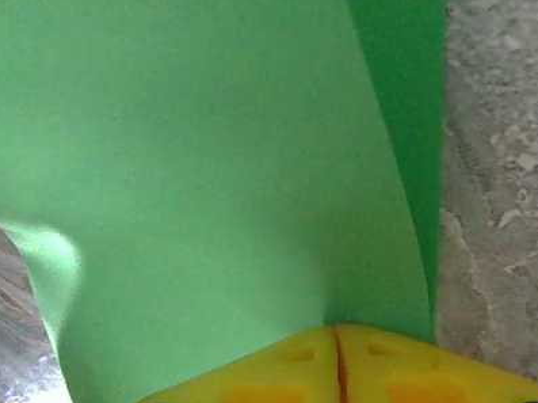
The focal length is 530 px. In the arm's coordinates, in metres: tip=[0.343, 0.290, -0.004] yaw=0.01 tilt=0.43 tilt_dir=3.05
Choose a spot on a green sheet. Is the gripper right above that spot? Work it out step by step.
Green sheet: at (141, 82)
Going straight down, the gripper lands at: (349, 347)
Offset right in the image ≈ -0.035 m
Offset up in the image ≈ 0.046 m
Image right, in the arm's axes = (cos(yaw), sin(yaw)) = (cos(0.01), sin(0.01)) = (1.000, 0.010)
Image up, in the arm's axes = (-sin(yaw), cos(yaw)) = (-0.010, 1.000)
Move = offset right · image right + offset up · image up = -0.035 · (1.000, 0.010) + 0.046 · (-0.010, 1.000) = (-0.035, 0.046) m
Target = tip + move = (0.343, 0.290) + (-0.035, 0.046) = (0.308, 0.336) m
Distance to move = √((-0.035)² + 0.046²) = 0.058 m
Lined up (within 0.02 m)? 0.058 ≥ 0.02, so no
